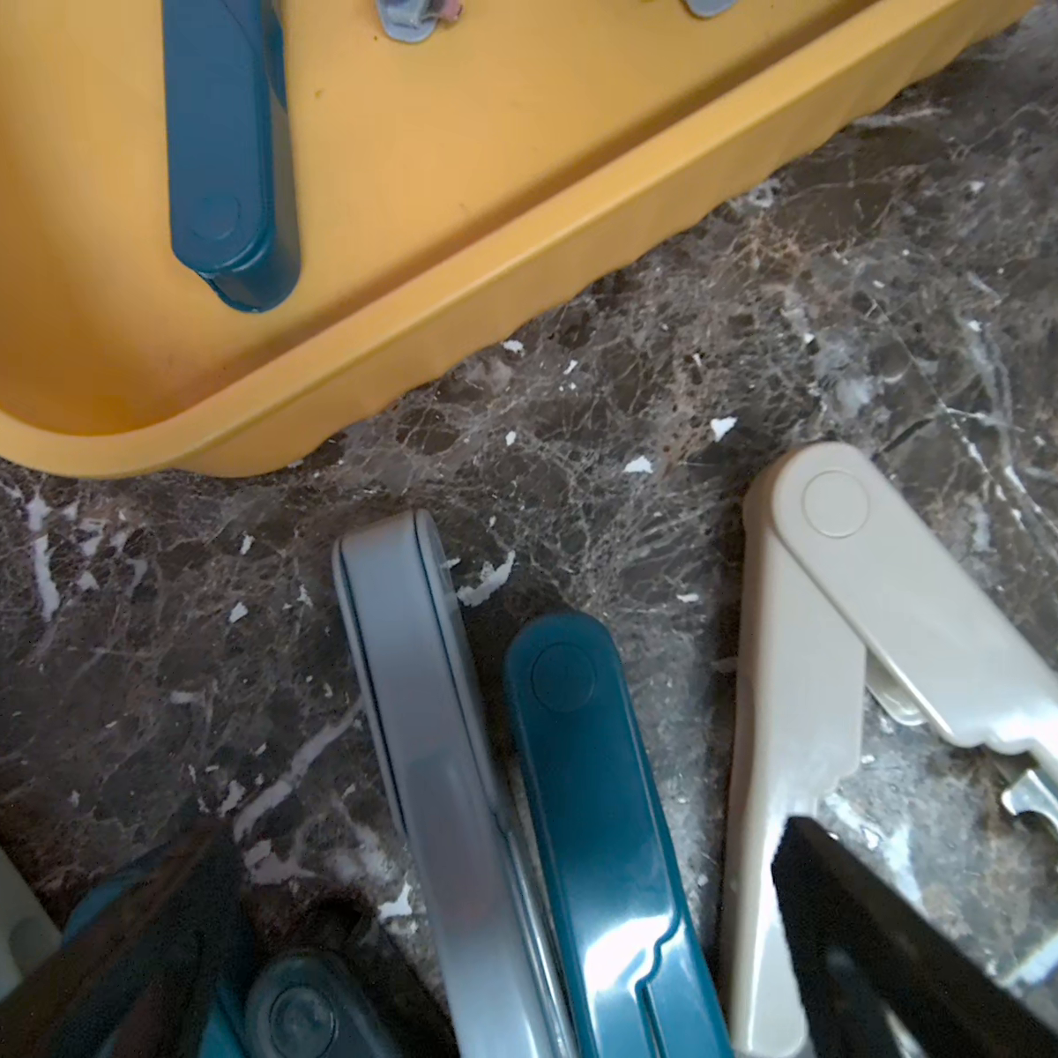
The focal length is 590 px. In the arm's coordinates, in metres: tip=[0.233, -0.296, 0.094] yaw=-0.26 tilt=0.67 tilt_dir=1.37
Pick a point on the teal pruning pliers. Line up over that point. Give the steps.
Teal pruning pliers: at (229, 154)
Where the gripper would land: (512, 774)
Gap right in the picture ~ -0.084 m
Gap up in the picture ~ 0.166 m
Picture right, in the arm's axes = (cos(yaw), sin(yaw)) = (cos(-0.26), sin(-0.26)) = (0.966, -0.257)
Picture up, in the arm's axes = (-sin(yaw), cos(yaw)) = (0.257, 0.966)
Move = gap right * picture right + gap up * picture up = -0.084 * (0.966, -0.257) + 0.166 * (0.257, 0.966) = (-0.038, 0.182) m
Target = tip + move = (0.233, -0.296) + (-0.038, 0.182) = (0.195, -0.114) m
Distance to move = sqrt((-0.038)**2 + 0.182**2) = 0.186 m
Lined up already (within 0.02 m)? 0.186 >= 0.02, so no
